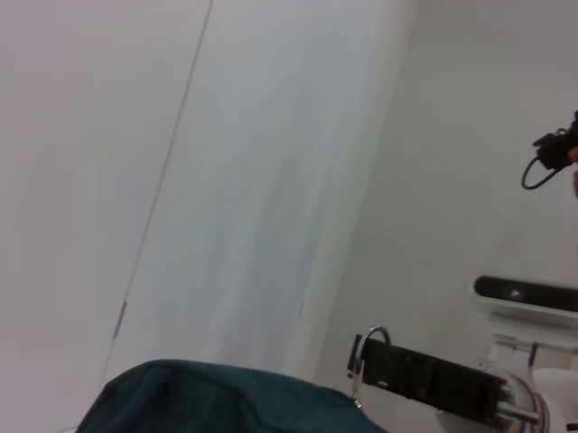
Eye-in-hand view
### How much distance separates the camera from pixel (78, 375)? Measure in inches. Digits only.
23.3

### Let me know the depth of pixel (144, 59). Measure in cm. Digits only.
55.7

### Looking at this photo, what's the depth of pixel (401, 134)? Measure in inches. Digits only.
63.5

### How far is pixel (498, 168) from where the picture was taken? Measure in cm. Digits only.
153.0

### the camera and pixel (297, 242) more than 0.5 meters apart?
yes

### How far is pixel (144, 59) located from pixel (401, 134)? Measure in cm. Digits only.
116.5

